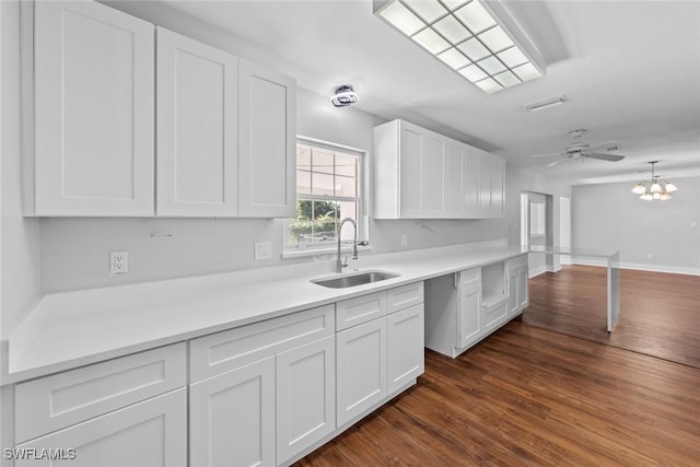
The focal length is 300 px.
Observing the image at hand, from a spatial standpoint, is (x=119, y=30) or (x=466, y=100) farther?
(x=466, y=100)

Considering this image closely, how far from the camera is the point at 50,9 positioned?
1157mm

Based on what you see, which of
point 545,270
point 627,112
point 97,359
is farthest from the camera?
point 545,270

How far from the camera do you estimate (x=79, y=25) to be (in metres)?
1.21

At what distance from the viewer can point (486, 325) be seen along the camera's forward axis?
10.3ft

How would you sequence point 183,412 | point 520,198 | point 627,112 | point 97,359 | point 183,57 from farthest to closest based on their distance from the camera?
1. point 520,198
2. point 627,112
3. point 183,57
4. point 183,412
5. point 97,359

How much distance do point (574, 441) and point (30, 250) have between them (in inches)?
115

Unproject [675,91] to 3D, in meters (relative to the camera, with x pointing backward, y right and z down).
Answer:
(-2.41, 2.62, -1.15)

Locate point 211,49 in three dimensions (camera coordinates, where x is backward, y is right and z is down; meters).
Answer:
(-1.56, -0.72, -0.96)

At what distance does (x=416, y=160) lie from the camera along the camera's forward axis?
290 centimetres

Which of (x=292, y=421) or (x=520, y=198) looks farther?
(x=520, y=198)

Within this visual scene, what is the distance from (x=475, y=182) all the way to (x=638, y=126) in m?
1.75

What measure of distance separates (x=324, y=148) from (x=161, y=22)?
1317 mm

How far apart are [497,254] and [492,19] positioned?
2.84 meters

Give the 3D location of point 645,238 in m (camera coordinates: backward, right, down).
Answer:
(-7.36, 7.29, 0.13)

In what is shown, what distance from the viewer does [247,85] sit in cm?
169

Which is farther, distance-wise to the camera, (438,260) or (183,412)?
(438,260)

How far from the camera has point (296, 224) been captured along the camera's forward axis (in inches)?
94.7

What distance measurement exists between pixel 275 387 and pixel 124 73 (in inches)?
62.4

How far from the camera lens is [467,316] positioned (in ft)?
9.32

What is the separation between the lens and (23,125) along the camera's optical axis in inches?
44.5

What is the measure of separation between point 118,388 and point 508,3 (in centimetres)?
235

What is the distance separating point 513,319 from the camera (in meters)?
3.89
